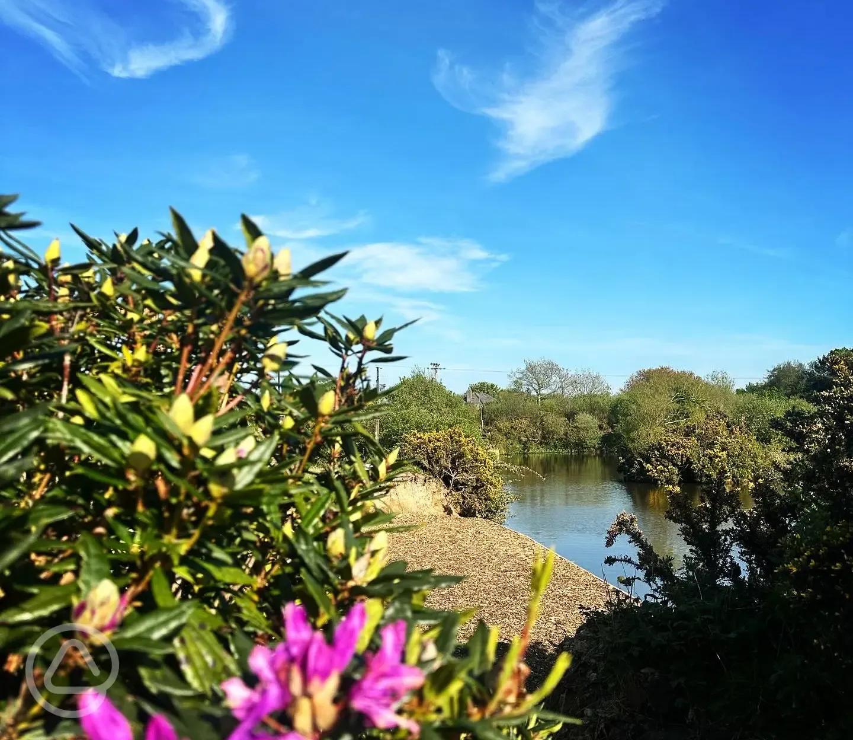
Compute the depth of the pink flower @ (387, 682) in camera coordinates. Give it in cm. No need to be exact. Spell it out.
Forty-seven centimetres
